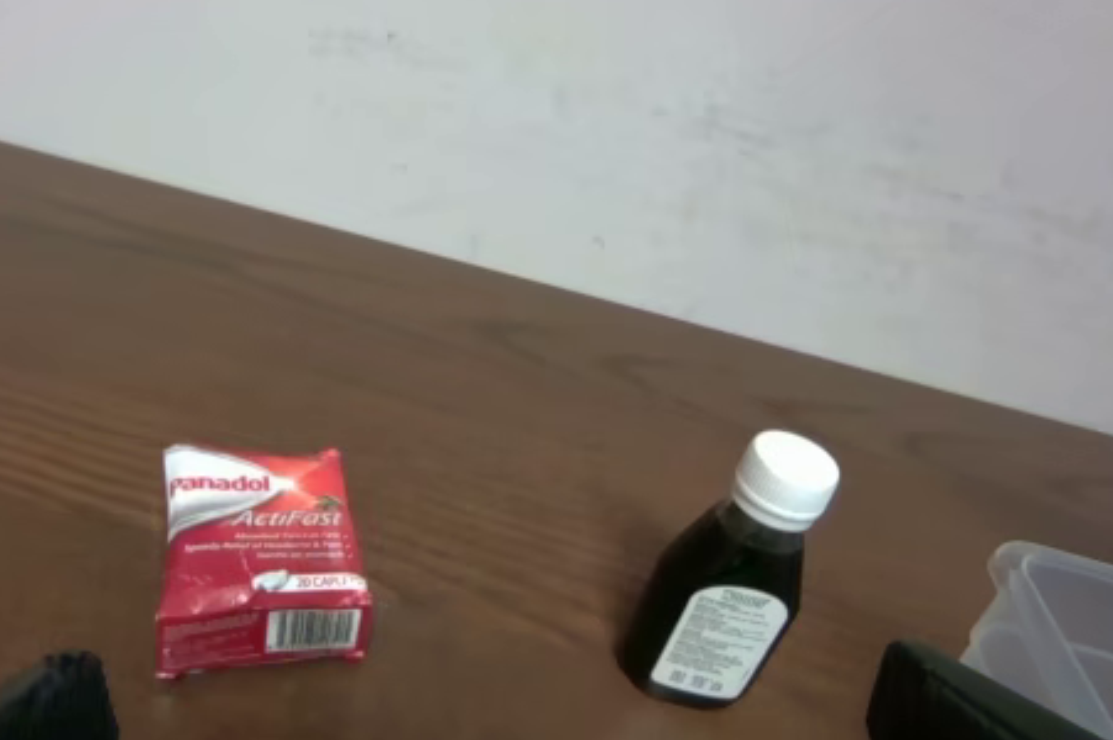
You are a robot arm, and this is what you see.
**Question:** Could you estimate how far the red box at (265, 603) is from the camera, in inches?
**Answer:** About 10.4 in.

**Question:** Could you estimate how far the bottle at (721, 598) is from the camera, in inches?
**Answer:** About 10.9 in.

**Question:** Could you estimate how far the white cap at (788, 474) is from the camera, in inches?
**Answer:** About 10.0 in.

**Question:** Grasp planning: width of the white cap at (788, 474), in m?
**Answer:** About 0.030 m.

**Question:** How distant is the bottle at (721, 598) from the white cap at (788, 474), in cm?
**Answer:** About 5.1 cm.

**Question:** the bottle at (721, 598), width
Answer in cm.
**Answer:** About 4.7 cm.

